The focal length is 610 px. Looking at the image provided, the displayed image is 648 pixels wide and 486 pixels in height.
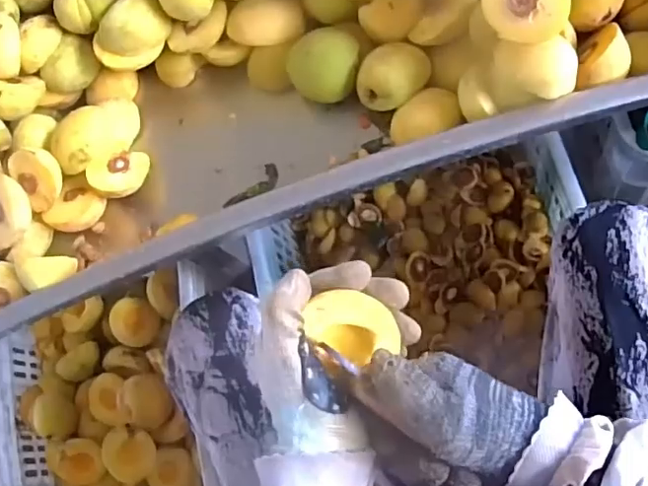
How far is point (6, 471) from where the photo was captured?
68.7 centimetres

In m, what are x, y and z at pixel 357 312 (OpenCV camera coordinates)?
(0.019, 0.040, 0.348)

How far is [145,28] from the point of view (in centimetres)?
51.8

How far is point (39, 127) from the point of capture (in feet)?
1.827

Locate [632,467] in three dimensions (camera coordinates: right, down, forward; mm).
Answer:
(164, 122, 281)

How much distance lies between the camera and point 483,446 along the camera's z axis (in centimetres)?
30.7

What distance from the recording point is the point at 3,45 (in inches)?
19.99

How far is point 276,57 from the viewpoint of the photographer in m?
0.538

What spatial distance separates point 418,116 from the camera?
478 mm

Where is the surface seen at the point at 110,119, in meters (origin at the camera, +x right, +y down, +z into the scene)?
(-0.207, -0.119, 0.547)

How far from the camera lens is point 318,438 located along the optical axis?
33.0 cm

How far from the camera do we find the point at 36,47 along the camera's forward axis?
53.9cm
